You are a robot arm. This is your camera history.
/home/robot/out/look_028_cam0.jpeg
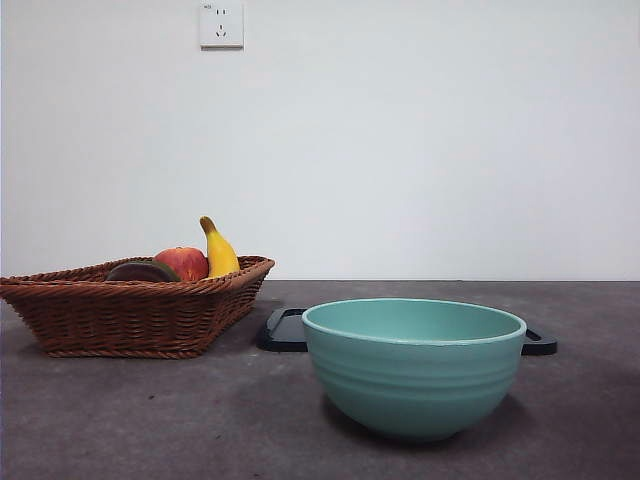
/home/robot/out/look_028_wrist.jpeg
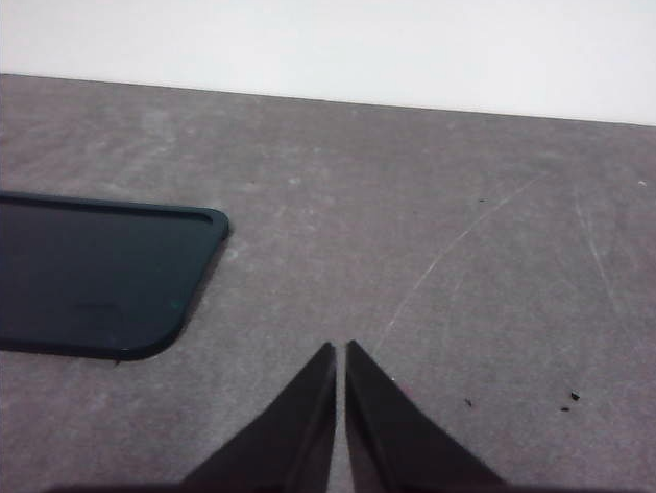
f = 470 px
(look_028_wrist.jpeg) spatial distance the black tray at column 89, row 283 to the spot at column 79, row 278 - 1 cm
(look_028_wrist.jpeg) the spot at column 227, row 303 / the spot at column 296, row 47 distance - 45 cm
